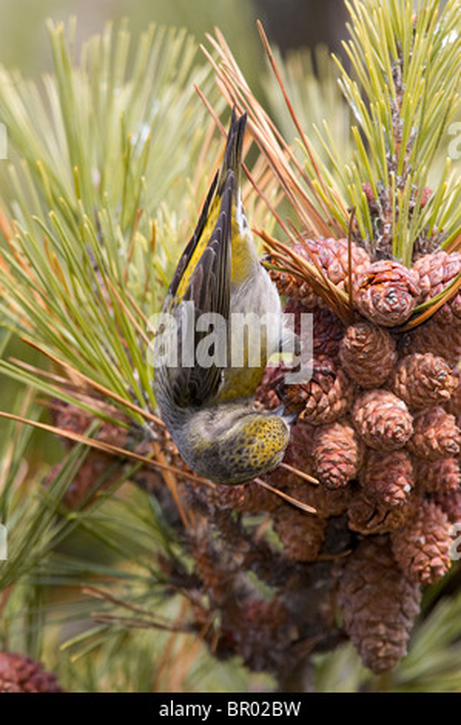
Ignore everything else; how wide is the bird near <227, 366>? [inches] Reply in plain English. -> Around 1.9 inches, I'd say.
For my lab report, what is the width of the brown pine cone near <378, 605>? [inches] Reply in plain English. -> Close to 1.0 inches.
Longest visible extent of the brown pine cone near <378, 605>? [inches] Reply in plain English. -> I make the brown pine cone near <378, 605> about 1.7 inches.
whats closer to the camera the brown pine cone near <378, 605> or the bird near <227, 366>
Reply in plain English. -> Should be the brown pine cone.
